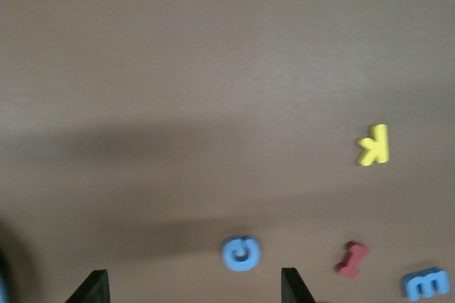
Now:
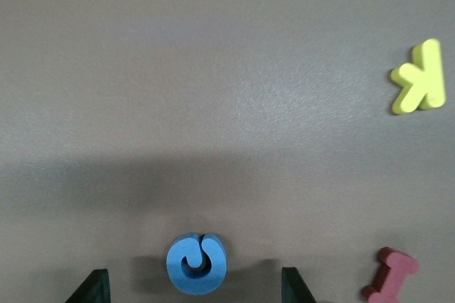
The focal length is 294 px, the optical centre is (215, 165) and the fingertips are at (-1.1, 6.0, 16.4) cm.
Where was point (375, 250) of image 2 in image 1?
[344, 243]
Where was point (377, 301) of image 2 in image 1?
[344, 272]
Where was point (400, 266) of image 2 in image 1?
[359, 251]
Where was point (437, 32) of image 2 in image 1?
[386, 118]
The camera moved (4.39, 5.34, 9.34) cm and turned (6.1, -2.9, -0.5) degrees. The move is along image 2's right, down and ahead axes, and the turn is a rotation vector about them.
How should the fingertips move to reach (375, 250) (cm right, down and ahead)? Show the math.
Match in image 1: (344, 243)
Lens distortion: small
Corrected for the turn = (344, 243) rotated by (-6.1, 2.9, 0.5) degrees = (366, 281)
Shift in y = 281 − 250 = 31 px
Pixels from centre = 281 − 165 = 116 px
Depth = (focal length × move down − pixels from centre × move ahead) ÷ shift = (294 × 5.34 − 116 × 9.34) ÷ 31 = (1569.96 − 1083.44) ÷ 31 = 486.52 ÷ 31 = 15.7 cm
Right of the camera = (x − centre x) × depth ÷ focal length = (375 − 215) × 15.7 ÷ 294 = 8.5 cm
Down from the camera = (y − centre y) × depth ÷ focal length = (250 − 165) × 15.7 ÷ 294 = 4.5 cm
From the fingertips = (right, down, depth) − fingertips = (8.5, 4.5, 15.7) − (-1.1, 6.0, 16.4) = (9.6, -1.5, -0.7) cm
Between the fingers? no
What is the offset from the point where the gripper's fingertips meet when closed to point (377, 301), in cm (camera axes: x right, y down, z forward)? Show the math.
Match in image 1: (344, 272)
Lens distortion: small, but the point shifts too little to triangulate reliably
Depth by eye ≈ 15.3 cm
Right of the camera = (x − centre x) × depth ÷ focal length = (377 − 215) × 15.3 ÷ 294 = 8.4 cm
Down from the camera = (y − centre y) × depth ÷ focal length = (301 − 165) × 15.3 ÷ 294 = 7.1 cm
From the fingertips = (right, down, depth) − fingertips = (8.4, 7.1, 15.3) − (-1.1, 6.0, 16.4) = (9.5, 1.1, -1.1) cm
Between the fingers? no
